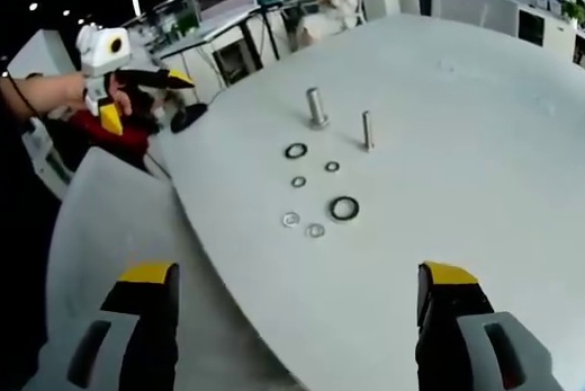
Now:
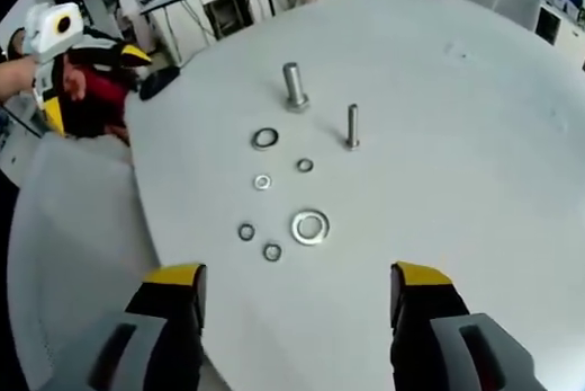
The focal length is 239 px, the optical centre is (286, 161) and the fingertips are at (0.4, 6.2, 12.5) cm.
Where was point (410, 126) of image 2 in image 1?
[414, 128]
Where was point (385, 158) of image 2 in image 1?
[397, 154]
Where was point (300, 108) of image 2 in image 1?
[322, 126]
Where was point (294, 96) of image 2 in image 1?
[316, 116]
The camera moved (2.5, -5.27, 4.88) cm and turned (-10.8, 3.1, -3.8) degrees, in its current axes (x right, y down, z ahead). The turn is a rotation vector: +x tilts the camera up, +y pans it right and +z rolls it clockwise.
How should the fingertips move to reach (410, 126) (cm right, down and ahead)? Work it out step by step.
Match in image 1: (414, 128)
Lens distortion: significant, but it mostly cancels in the depth
Without the rotation = (414, 128) rotated by (10.8, -3.1, 3.8) degrees = (406, 90)
Parallax in y = 90 - 126 = -36 px
Pixels from centre = 90 - 161 = -71 px
Depth = (focal length * move down - pixels from centre * move ahead) / parallax = (239 * (-5.27) - (-71) * 4.88) / (-36) = (-1259.53 - (-346.48)) / (-36) = -913.05 / (-36) = 25.4 cm
Right of the camera: about 14.6 cm
Down from the camera: about -4.1 cm
Offset = (right, down, depth) - fingertips = (14.6, -4.1, 25.4) - (0.4, 6.2, 12.5) = (14.2, -10.3, 12.9) cm
Between the fingers? no
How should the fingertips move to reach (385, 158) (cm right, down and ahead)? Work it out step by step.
Match in image 1: (397, 154)
Lens distortion: small
Without the rotation = (397, 154) rotated by (10.8, -3.1, 3.8) degrees = (385, 116)
Parallax in y = 116 - 158 = -42 px
Pixels from centre = 116 - 161 = -45 px
Depth = (focal length * move down - pixels from centre * move ahead) / parallax = (239 * (-5.27) - (-45) * 4.88) / (-42) = (-1259.53 - (-219.6)) / (-42) = -1039.93 / (-42) = 24.8 cm
Right of the camera: about 10.9 cm
Down from the camera: about -0.3 cm
Offset = (right, down, depth) - fingertips = (10.9, -0.3, 24.8) - (0.4, 6.2, 12.5) = (10.5, -6.5, 12.3) cm
Between the fingers? no
